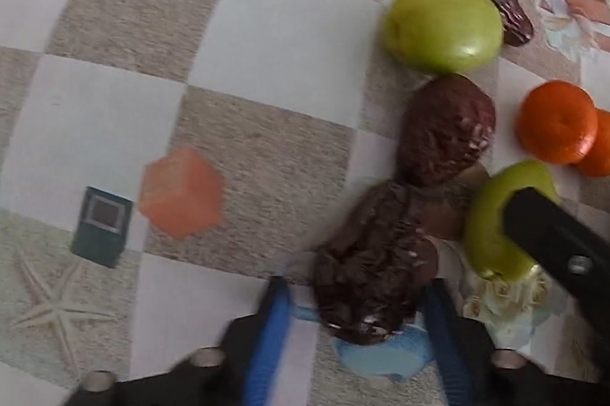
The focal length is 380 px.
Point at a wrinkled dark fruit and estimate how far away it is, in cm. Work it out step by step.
Position in the image: (378, 264)
Opposite edges: (327, 328), (421, 218)
Span in the image = sqrt((421 - 327)^2 + (328 - 218)^2) = 145 px
Real span: about 4.9 cm
Depth = focal length * real span / span in the image = 380 * 4.9 / 145 = 12.8 cm
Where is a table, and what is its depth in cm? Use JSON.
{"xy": [99, 11], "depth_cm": 11.5}
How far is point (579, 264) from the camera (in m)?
0.087
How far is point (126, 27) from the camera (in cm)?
11.9
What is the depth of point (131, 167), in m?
0.116
